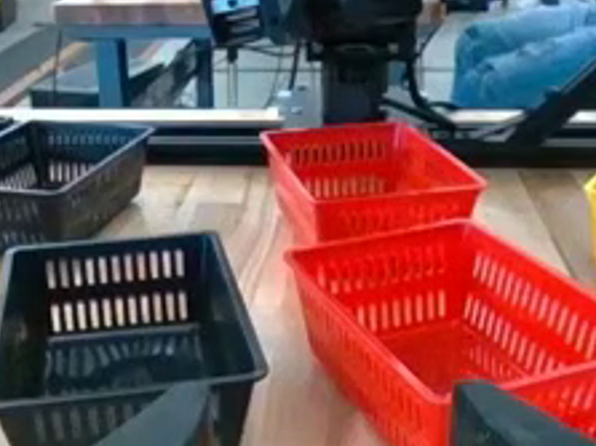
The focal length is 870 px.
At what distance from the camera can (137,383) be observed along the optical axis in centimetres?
42.6

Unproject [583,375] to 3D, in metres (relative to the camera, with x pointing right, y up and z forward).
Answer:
(0.112, -0.060, 0.340)

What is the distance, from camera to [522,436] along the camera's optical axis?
87mm

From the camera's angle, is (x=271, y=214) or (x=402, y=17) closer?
(x=402, y=17)

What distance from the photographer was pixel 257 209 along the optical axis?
0.650m

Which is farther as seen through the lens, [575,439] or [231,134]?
[231,134]

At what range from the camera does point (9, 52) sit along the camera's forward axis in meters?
4.008

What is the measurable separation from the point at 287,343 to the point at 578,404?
16.7 centimetres

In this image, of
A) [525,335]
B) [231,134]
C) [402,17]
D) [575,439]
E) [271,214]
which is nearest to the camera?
[575,439]

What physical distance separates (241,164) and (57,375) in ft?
1.138

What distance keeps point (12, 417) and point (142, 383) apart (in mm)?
112

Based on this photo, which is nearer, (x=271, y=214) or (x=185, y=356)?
(x=185, y=356)

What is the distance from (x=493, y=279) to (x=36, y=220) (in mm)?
287

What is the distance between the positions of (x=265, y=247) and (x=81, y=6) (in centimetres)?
122.3

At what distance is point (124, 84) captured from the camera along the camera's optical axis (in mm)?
1806

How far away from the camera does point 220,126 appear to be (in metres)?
0.783

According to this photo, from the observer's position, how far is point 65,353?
1.473 feet

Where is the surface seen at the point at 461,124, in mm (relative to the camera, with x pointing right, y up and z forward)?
(136, 82, 738)

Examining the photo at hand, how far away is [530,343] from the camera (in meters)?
0.427

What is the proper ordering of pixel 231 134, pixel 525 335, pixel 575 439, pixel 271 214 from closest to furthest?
pixel 575 439 < pixel 525 335 < pixel 271 214 < pixel 231 134

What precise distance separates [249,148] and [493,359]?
35.6cm

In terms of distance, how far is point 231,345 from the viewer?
15.27 inches

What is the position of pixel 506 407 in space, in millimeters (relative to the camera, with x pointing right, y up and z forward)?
(23, -21, 96)
